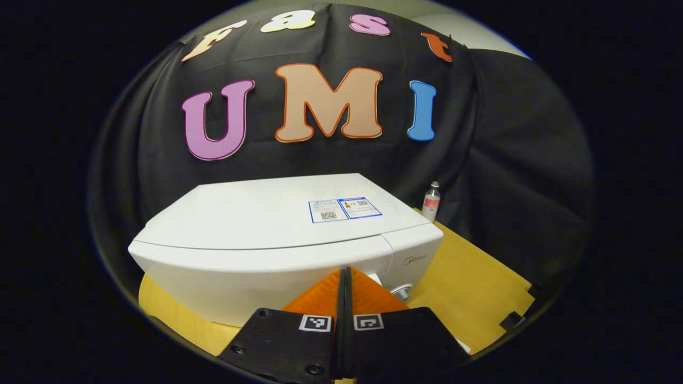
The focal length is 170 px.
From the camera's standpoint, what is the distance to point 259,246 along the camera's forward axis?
138 mm

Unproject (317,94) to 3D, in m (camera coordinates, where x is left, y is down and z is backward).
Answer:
(0.071, -0.342, -0.425)

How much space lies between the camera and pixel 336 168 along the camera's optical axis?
0.53 metres

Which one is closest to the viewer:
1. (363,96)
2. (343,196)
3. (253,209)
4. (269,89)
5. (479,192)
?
(253,209)

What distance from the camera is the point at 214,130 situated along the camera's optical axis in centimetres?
39.4

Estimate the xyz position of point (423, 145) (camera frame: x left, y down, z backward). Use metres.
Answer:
(-0.325, -0.222, -0.597)

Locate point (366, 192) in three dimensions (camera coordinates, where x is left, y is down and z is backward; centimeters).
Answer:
(-4.0, -0.4, -26.8)

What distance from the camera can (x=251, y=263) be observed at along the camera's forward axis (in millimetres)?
117

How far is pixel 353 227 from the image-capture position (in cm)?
17.6

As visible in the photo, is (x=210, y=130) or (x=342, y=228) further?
(x=210, y=130)

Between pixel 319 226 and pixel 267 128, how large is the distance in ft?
1.36

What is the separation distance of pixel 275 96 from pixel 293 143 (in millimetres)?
182

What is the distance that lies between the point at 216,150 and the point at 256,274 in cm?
49.9

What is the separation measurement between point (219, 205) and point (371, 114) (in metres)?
0.50

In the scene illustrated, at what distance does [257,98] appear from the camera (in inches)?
15.40

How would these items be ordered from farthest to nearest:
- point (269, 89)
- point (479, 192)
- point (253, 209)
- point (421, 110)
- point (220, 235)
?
point (479, 192)
point (421, 110)
point (269, 89)
point (253, 209)
point (220, 235)

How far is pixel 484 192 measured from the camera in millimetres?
647

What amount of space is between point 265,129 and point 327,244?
44.3 cm

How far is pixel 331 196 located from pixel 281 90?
0.42 m

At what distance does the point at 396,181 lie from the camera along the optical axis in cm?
63.0

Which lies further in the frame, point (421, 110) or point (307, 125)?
point (421, 110)

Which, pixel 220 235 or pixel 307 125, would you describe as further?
pixel 307 125

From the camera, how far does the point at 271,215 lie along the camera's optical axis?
191mm
